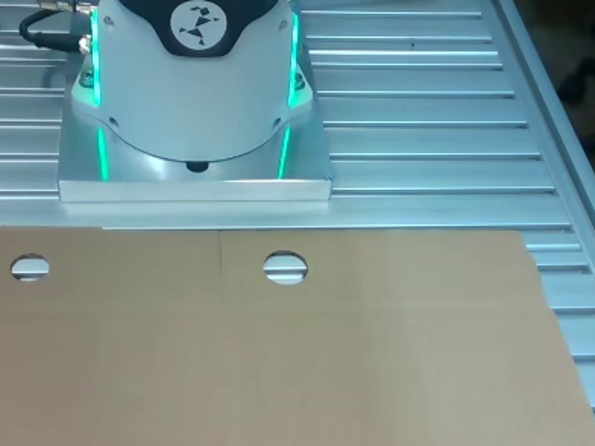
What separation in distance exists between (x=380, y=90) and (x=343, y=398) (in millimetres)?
327

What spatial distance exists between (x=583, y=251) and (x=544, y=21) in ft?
6.762

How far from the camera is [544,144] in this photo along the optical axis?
0.784 m

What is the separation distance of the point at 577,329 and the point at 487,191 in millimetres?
140

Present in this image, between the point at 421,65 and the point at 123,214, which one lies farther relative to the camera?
the point at 421,65

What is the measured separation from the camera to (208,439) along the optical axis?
547 millimetres

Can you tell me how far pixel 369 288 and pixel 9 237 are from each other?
250 millimetres

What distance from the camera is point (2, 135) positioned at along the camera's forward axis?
0.719 meters

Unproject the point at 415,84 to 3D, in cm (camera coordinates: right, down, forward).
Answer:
(10.2, -12.1, 82.4)

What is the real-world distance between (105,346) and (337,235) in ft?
0.623

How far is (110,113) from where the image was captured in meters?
0.701

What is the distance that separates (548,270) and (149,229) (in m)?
0.288

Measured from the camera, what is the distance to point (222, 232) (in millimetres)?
670

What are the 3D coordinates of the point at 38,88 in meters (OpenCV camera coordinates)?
(-0.210, -0.109, 0.763)

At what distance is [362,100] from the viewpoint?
2.621 ft

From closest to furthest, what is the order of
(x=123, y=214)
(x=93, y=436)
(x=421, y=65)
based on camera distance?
(x=93, y=436)
(x=123, y=214)
(x=421, y=65)

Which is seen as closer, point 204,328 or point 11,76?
point 204,328

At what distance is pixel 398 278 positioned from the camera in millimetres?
656

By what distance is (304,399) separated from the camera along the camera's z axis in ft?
1.886

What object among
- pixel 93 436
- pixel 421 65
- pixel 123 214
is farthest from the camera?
pixel 421 65

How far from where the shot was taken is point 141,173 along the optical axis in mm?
681

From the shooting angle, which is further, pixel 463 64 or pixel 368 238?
pixel 463 64

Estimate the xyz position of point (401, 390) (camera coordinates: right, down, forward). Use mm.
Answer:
(65, 106, 588)
